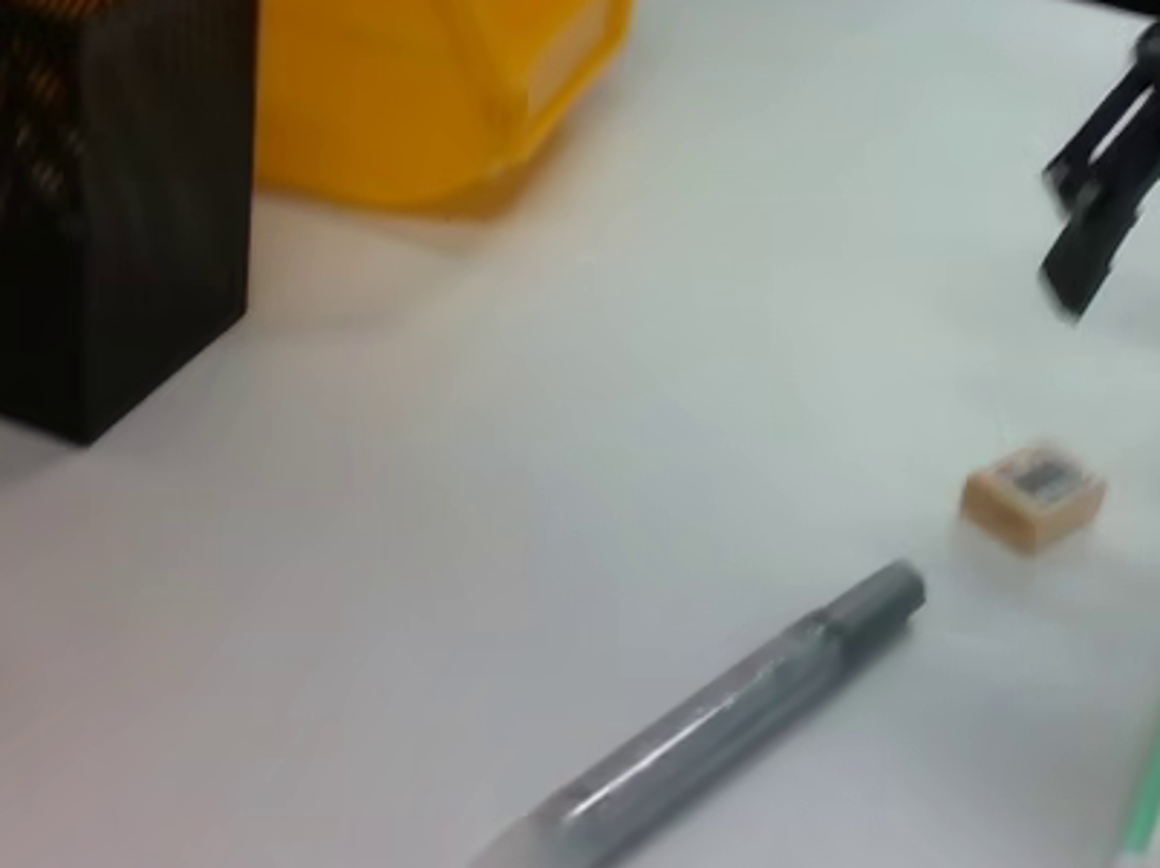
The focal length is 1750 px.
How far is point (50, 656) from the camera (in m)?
0.35
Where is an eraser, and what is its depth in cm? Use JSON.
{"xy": [1034, 497], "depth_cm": 43.0}
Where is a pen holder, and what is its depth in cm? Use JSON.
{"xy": [24, 128], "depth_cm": 36.9}
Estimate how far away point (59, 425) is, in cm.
40.4
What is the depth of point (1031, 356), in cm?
51.3
